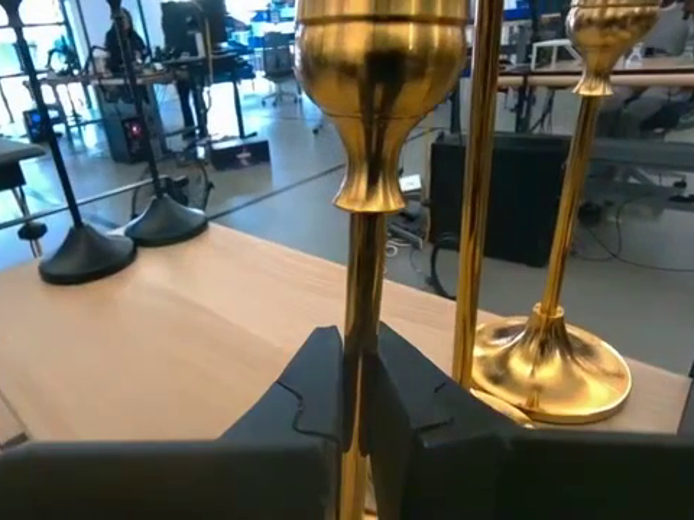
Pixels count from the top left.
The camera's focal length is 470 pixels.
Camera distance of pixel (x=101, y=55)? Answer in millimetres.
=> Looking through the camera, pixel (x=101, y=55) is about 4518 mm away.
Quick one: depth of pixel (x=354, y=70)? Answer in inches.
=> The camera sees pixel (x=354, y=70) at a depth of 3.0 in.
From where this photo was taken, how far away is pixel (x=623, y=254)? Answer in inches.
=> From the viewpoint of this photo, pixel (x=623, y=254) is 93.8 in away.
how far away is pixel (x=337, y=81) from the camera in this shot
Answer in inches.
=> Seen from the camera, pixel (x=337, y=81) lies at a depth of 3.1 in.
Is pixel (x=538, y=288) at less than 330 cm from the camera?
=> Yes.
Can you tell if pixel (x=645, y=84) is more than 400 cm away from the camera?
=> No.
